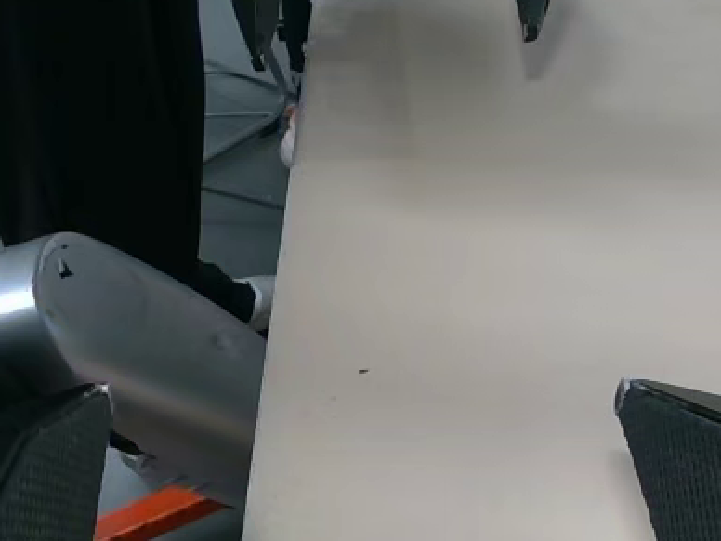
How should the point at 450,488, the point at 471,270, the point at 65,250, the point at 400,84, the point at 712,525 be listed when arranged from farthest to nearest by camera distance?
the point at 65,250, the point at 400,84, the point at 471,270, the point at 450,488, the point at 712,525

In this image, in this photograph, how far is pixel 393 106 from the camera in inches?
7.92

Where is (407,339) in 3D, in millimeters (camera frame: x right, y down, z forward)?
(9, 13, 141)

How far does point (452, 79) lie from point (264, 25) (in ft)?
0.187

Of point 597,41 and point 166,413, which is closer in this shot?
point 597,41

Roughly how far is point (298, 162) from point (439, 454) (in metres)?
0.090

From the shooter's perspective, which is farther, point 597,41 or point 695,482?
point 597,41

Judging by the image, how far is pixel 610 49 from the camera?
21.2 centimetres

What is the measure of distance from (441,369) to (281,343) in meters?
0.031

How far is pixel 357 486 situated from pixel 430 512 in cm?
1.2

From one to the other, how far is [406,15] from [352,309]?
125 mm

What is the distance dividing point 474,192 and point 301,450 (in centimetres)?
7.8

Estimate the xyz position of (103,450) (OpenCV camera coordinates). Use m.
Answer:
(-0.033, 0.023, 0.090)

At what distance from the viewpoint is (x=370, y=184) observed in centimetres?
17.8

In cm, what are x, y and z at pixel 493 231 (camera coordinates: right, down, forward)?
(2.8, -0.8, 16.2)

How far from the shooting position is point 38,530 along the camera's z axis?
69mm

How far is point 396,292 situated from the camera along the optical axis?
15.0 centimetres

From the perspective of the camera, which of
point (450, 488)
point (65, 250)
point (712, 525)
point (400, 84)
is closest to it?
point (712, 525)

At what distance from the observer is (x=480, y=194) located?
172 millimetres

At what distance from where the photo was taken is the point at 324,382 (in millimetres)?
134

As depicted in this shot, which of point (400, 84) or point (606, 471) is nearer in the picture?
point (606, 471)

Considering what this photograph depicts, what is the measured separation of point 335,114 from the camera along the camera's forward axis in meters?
0.200

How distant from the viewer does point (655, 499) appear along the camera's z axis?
0.093 meters
